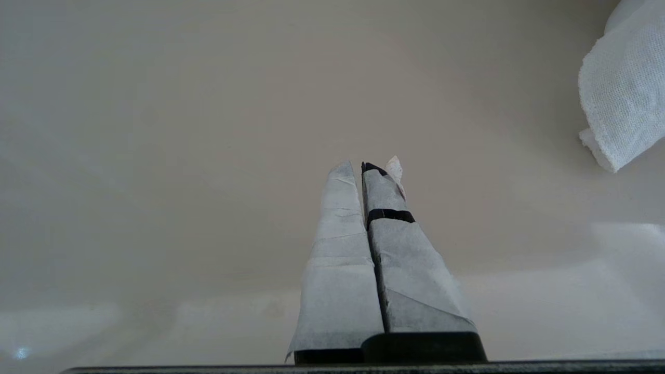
| z offset point (495, 31) from point (596, 190) (millimeters) | 58 |
| z offset point (540, 52) from point (528, 209) (millimeters) | 47 |
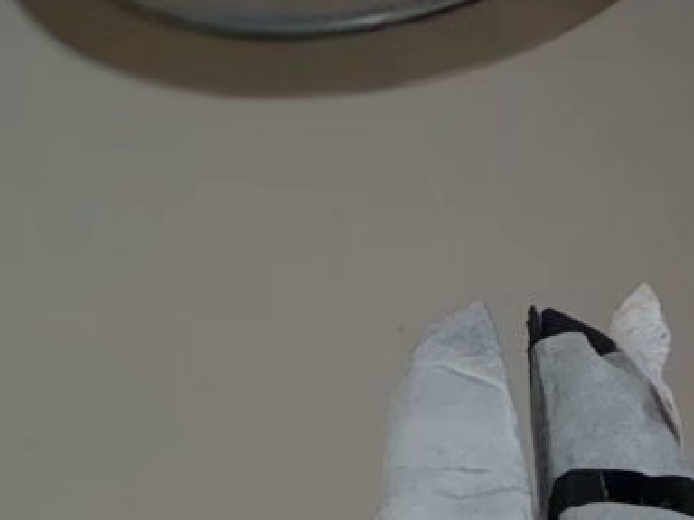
| z offset point (405, 65) from point (58, 385) (millimeters) | 70 |
